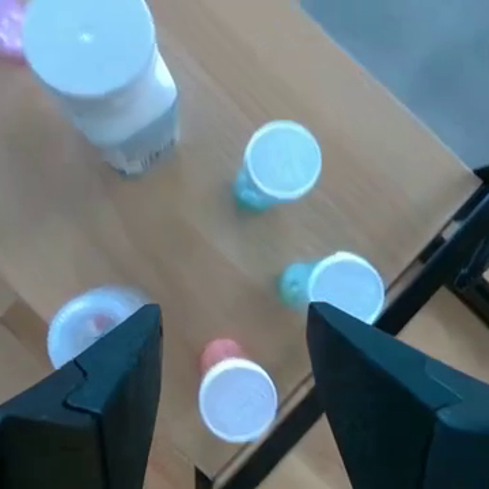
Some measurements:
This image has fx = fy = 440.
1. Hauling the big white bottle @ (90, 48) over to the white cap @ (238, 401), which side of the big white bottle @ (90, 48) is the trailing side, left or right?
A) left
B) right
A
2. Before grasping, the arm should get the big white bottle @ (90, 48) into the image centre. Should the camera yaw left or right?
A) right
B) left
B
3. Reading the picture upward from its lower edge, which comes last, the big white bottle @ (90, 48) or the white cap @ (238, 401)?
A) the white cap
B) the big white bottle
B
